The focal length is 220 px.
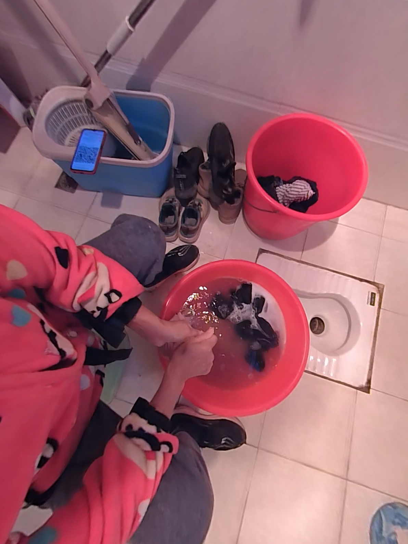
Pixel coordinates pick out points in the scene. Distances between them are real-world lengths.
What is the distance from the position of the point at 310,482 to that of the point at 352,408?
289 mm

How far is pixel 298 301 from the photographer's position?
76.0 cm

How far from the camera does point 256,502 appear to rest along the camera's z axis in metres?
0.743

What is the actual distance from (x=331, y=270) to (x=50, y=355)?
3.263ft

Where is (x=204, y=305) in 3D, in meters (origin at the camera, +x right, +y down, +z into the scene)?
(0.003, 0.125, 0.832)

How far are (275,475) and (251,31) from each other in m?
1.345

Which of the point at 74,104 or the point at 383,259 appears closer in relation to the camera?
the point at 74,104

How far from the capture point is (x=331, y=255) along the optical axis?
3.137ft

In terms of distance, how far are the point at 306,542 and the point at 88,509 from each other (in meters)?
0.869

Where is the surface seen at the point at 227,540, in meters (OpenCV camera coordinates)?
(0.076, 0.860, 0.719)

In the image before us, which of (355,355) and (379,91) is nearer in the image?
(379,91)

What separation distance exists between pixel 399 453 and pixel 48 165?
1915mm

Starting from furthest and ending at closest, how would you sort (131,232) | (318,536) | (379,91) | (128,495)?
1. (318,536)
2. (379,91)
3. (131,232)
4. (128,495)

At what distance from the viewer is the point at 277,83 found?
0.709m

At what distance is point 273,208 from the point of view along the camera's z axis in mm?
653

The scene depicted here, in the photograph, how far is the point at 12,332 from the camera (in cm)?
23.3

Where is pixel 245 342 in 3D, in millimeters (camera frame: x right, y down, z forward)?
(149, 257, 814)

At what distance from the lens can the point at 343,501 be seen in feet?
2.486

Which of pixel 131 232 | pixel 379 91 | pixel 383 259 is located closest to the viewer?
pixel 131 232

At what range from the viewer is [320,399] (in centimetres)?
83.1

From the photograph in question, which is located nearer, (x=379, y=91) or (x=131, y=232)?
(x=131, y=232)

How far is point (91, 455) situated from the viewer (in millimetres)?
401

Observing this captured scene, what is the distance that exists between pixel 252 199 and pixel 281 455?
88.2 cm
